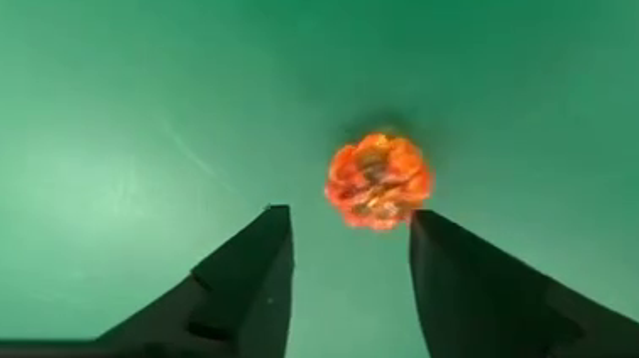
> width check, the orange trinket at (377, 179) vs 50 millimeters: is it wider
No.
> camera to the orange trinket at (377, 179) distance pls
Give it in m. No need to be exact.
Roughly 0.11 meters.
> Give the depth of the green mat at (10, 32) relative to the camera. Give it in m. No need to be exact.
Roughly 0.11 meters.
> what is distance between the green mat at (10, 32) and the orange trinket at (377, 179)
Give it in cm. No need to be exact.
Roughly 8 centimeters.
